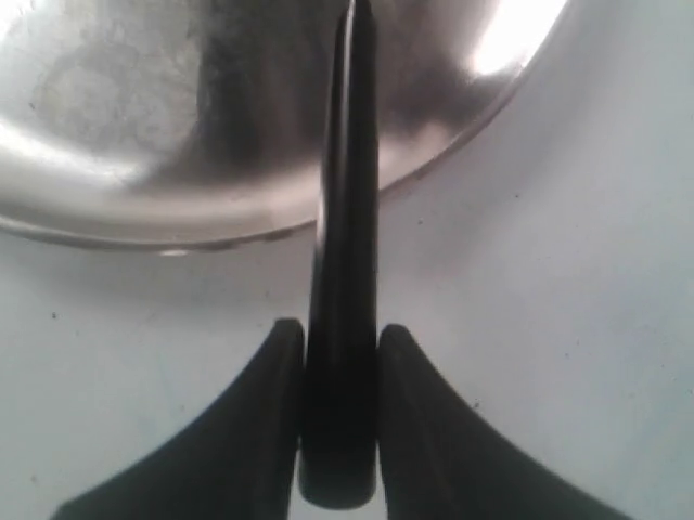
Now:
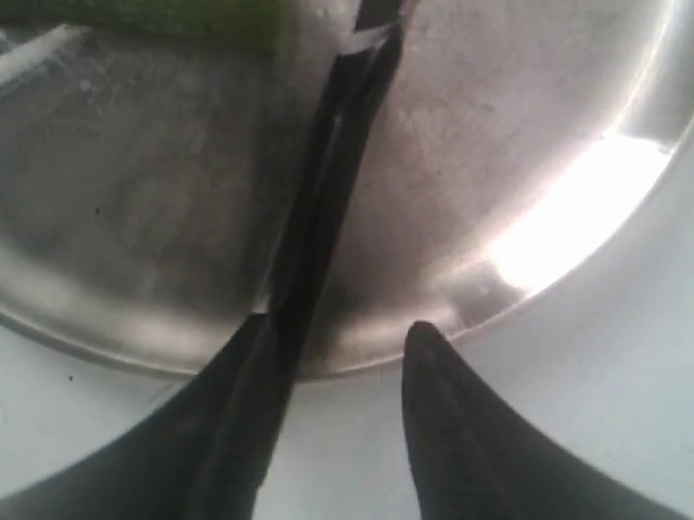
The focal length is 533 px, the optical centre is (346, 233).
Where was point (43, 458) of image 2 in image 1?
[35, 397]
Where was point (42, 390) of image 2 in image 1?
[29, 329]
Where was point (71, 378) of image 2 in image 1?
[56, 314]
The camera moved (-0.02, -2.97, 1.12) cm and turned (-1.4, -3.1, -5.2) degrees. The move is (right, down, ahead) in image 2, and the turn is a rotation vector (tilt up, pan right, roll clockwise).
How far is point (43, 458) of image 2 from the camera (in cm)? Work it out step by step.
Same point in image 1: (35, 397)
Lens distortion: small
Corrected for the turn = (35, 397) rotated by (1.4, 3.1, 5.2) degrees = (62, 352)
Disparity in y = 352 - 458 = -106 px
Pixels from centre = 352 - 233 = 119 px
Depth = (focal length · move down - pixels from centre · move ahead) / disparity = (533 · (-2.97) - 119 · 1.12) / (-106) = (-1583.01 - 133.28) / (-106) = -1716.29 / (-106) = 16.2 cm
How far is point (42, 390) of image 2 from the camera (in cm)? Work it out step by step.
Same point in image 1: (29, 329)
Lens distortion: small
Corrected for the turn = (29, 329) rotated by (1.4, 3.1, 5.2) degrees = (61, 286)
Disparity in y = 286 - 390 = -104 px
Pixels from centre = 286 - 233 = 53 px
Depth = (focal length · move down - pixels from centre · move ahead) / disparity = (533 · (-2.97) - 53 · 1.12) / (-104) = (-1583.01 - 59.36) / (-104) = -1642.37 / (-104) = 15.8 cm
